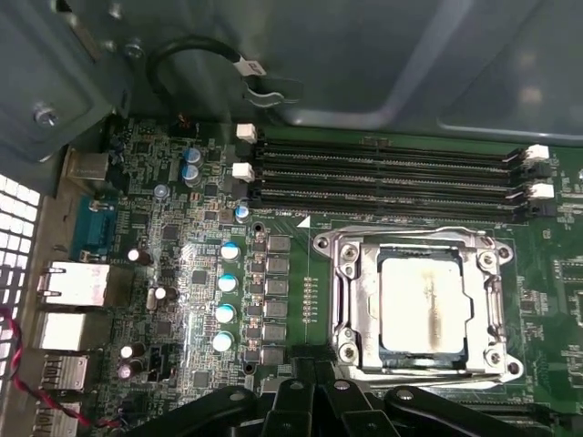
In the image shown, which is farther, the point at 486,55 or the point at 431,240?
the point at 431,240

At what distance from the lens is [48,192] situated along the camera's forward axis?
5.75 inches

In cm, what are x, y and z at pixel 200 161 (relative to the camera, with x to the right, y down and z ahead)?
(-4.6, -3.1, 18.3)

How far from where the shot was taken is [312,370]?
0.437ft

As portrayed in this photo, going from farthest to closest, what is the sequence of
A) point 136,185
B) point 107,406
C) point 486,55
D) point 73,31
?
point 136,185 > point 107,406 > point 486,55 > point 73,31

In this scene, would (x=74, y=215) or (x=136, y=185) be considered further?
(x=136, y=185)

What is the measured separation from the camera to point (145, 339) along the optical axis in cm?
16.7

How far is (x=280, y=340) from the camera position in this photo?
0.16 metres

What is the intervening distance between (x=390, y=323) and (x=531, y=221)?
0.10 metres

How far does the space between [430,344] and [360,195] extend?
0.08 metres

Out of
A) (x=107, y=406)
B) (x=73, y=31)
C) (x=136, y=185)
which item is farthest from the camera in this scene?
(x=136, y=185)

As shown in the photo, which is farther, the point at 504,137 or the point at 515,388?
the point at 504,137

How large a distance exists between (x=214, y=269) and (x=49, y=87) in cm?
10.0

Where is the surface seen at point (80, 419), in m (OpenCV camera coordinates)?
(-0.077, 0.072, 0.131)

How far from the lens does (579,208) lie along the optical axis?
0.638 ft

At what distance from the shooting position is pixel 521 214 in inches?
7.16

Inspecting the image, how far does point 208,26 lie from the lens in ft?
0.44

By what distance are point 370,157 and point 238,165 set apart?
7.1cm

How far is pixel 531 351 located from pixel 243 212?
0.517 ft

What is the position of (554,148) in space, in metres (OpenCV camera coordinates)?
(0.149, -0.042, 0.202)

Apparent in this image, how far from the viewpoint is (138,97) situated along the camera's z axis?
0.17 m

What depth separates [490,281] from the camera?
177mm

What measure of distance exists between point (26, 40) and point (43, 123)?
0.095ft
